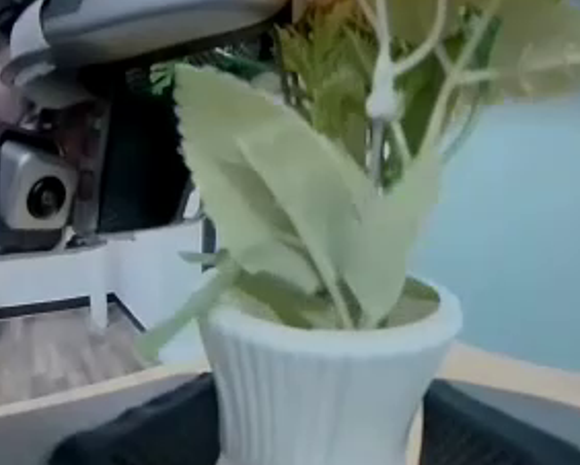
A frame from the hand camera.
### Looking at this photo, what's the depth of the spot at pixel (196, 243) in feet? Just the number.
5.8

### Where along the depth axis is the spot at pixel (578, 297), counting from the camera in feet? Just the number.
2.0

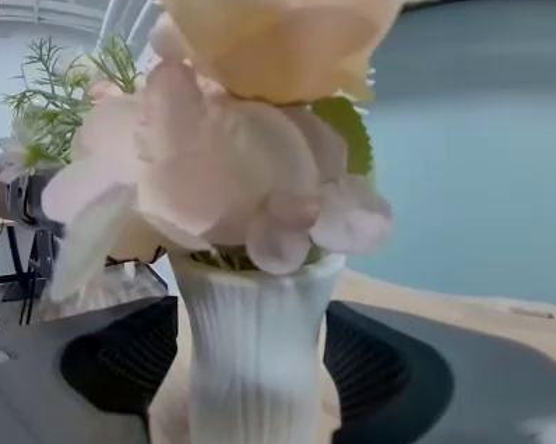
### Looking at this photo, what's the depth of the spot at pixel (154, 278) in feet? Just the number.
6.4

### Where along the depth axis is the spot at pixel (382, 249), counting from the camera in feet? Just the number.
3.0

